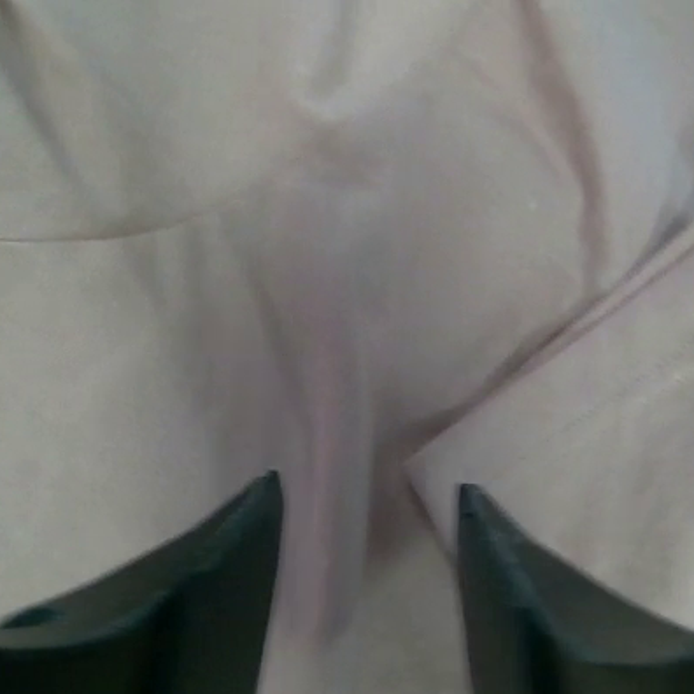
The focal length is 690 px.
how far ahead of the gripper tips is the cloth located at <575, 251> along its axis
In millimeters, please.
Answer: Approx. 83 millimeters.
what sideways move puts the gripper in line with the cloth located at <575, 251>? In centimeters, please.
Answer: Right: 6 centimeters.
